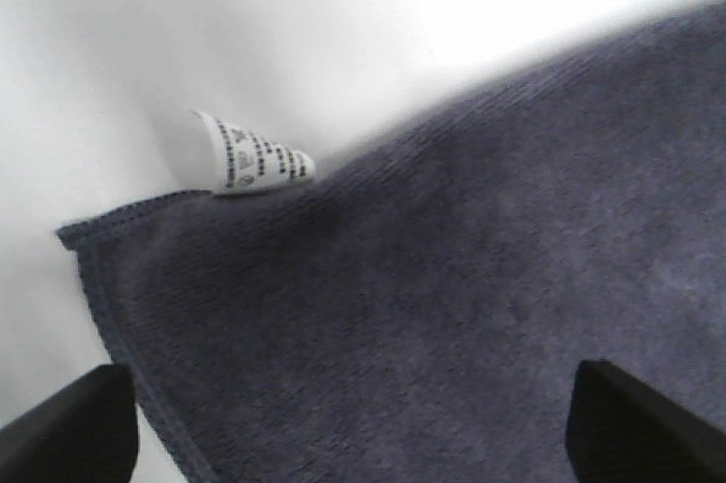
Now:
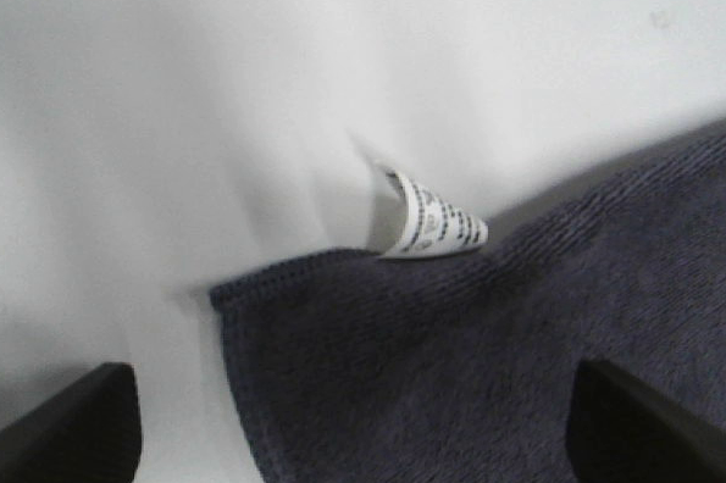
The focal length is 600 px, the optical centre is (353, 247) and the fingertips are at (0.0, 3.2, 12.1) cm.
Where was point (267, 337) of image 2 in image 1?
[118, 269]
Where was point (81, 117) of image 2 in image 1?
out of view
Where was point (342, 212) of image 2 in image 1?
[183, 156]
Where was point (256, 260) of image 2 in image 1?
[103, 204]
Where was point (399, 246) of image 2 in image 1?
[222, 183]
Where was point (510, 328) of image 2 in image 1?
[359, 254]
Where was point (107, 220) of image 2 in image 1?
out of view
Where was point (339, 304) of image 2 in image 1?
[173, 237]
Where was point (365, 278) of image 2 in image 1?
[196, 213]
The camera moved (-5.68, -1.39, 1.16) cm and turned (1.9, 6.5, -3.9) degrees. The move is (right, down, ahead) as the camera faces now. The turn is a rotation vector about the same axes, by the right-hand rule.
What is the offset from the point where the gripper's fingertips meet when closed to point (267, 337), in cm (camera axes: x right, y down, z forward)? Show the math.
Same point in image 1: (118, 269)
Lens distortion: small
Without the rotation = (118, 269) rotated by (-1.9, -6.5, 3.9) degrees = (33, 271)
Disparity in x = 33 - 267 = -234 px
Pixels from centre = 33 - 353 = -320 px
Depth = (focal length · move right - pixels from centre · move ahead) / disparity = (600 · (-5.68) - (-320) · 1.16) / (-234) = (-3408 - (-371.2)) / (-234) = -3036.8 / (-234) = 13.0 cm
Right of the camera = (x - centre x) · depth / focal length = (267 - 353) · 13.0 / 600 = -1.9 cm
Down from the camera = (y - centre y) · depth / focal length = (337 - 247) · 13.0 / 600 = 1.9 cm
Offset = (right, down, depth) - fingertips = (-1.9, 1.9, 13.0) - (0.0, 3.2, 12.1) = (-1.9, -1.3, 0.9) cm
Is that point where the fingertips would close? maybe
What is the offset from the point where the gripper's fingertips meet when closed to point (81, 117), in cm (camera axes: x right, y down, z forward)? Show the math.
Same point in image 1: out of view, so can't triangulate
Depth by eye ≈ 12.0 cm
Right of the camera = (x - centre x) · depth / focal length = (81 - 353) · 12.0 / 600 = -5.4 cm
Down from the camera = (y - centre y) · depth / focal length = (117 - 247) · 12.0 / 600 = -2.6 cm
Offset = (right, down, depth) - fingertips = (-5.4, -2.6, 12.0) - (0.0, 3.2, 12.1) = (-5.4, -5.8, -0.1) cm
Is that point where the fingertips would close? no
